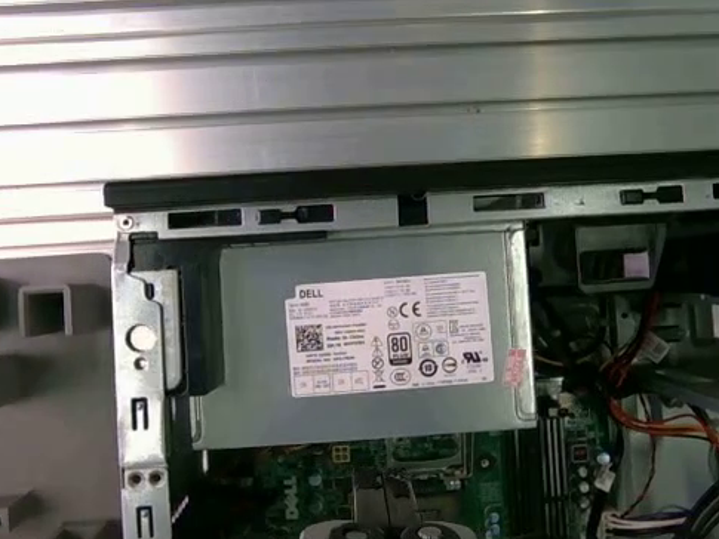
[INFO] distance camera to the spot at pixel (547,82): 388 mm
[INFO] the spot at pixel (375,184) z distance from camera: 213 mm
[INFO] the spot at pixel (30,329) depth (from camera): 329 mm
